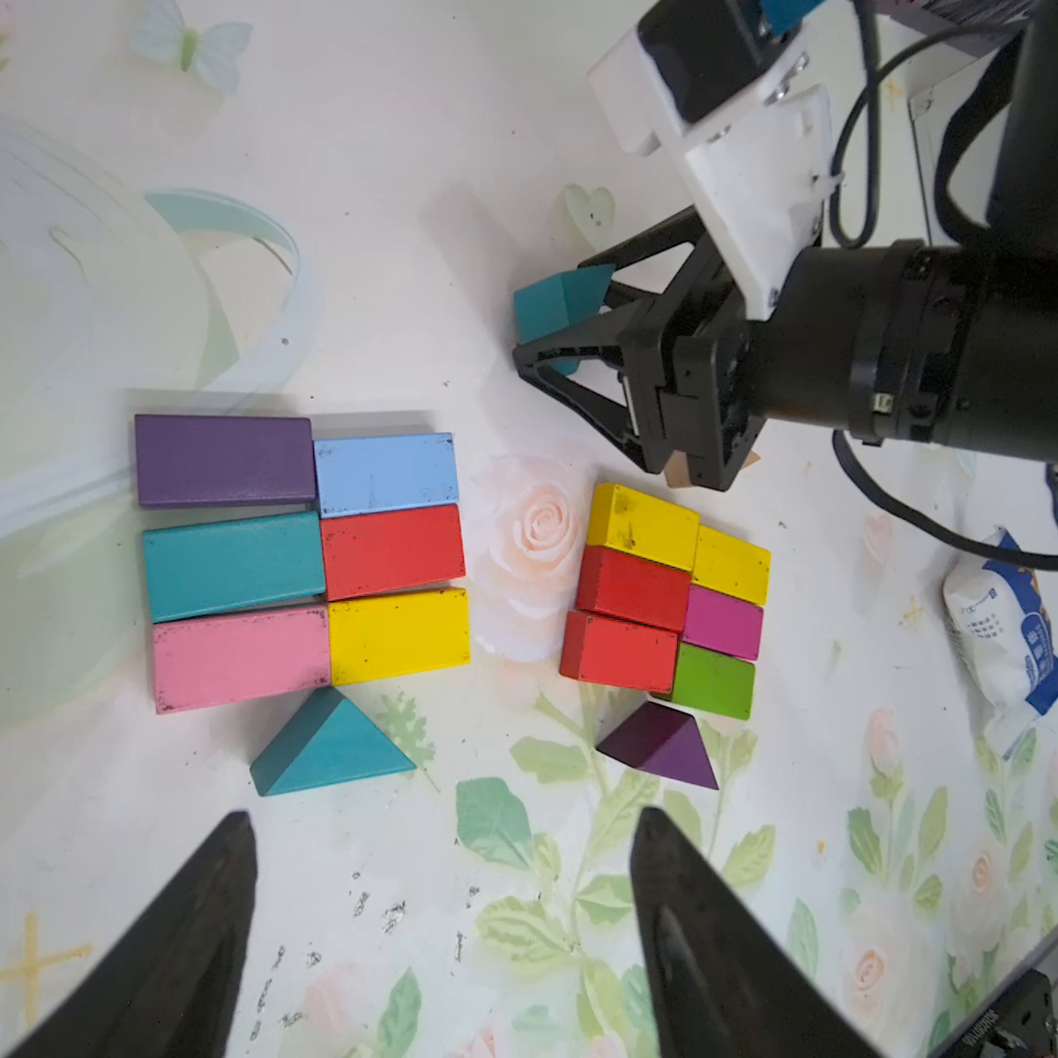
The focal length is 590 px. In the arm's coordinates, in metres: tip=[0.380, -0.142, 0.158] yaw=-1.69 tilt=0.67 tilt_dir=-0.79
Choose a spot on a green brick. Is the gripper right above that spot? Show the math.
Green brick: at (712, 677)
Going straight down, the gripper lands at: (290, 674)
Gap right in the picture ≈ 0.221 m
Gap up in the picture ≈ -0.024 m
Picture right, in the arm's axes = (cos(yaw), sin(yaw)) = (cos(-1.69), sin(-1.69)) = (-0.119, -0.993)
Picture up, in the arm's axes = (-sin(yaw), cos(yaw)) = (0.993, -0.119)
Move = gap right × picture right + gap up × picture up = 0.221 × (-0.119, -0.993) + (-0.024) × (0.993, -0.119) = (-0.050, -0.217) m
New position = tip + move = (0.380, -0.142) + (-0.050, -0.217) = (0.330, -0.359) m
Distance to move = √((-0.050)² + (-0.217)²) = 0.223 m
Lined up (within 0.02 m)? 0.223 ≥ 0.02, so no
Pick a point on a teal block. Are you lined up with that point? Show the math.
Teal block: at (331, 747)
Going straight down, the gripper lands at: (290, 674)
Gap right in the picture ≈ 0.012 m
Gap up in the picture ≈ -0.022 m
Picture right, in the arm's axes = (cos(yaw), sin(yaw)) = (cos(-1.69), sin(-1.69)) = (-0.119, -0.993)
Picture up, in the arm's axes = (-sin(yaw), cos(yaw)) = (0.993, -0.119)
Move = gap right × picture right + gap up × picture up = 0.012 × (-0.119, -0.993) + (-0.022) × (0.993, -0.119) = (-0.023, -0.009) m
New position = tip + move = (0.380, -0.142) + (-0.023, -0.009) = (0.357, -0.151) m
Distance to move = √((-0.023)² + (-0.009)²) = 0.025 m
Lined up (within 0.02 m)? 0.025 ≥ 0.02, so no
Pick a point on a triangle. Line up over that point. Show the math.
Triangle: at (654, 743)
Going straight down, the gripper lands at: (290, 674)
Gap right in the picture ≈ 0.170 m
Gap up in the picture ≈ -0.046 m
Picture right, in the arm's axes = (cos(yaw), sin(yaw)) = (cos(-1.69), sin(-1.69)) = (-0.119, -0.993)
Picture up, in the arm's axes = (-sin(yaw), cos(yaw)) = (0.993, -0.119)
Move = gap right × picture right + gap up × picture up = 0.170 × (-0.119, -0.993) + (-0.046) × (0.993, -0.119) = (-0.066, -0.163) m
New position = tip + move = (0.380, -0.142) + (-0.066, -0.163) = (0.314, -0.305) m
Distance to move = √((-0.066)² + (-0.163)²) = 0.176 m
Lined up before moving (within 0.02 m)? 0.176 ≥ 0.02, so no
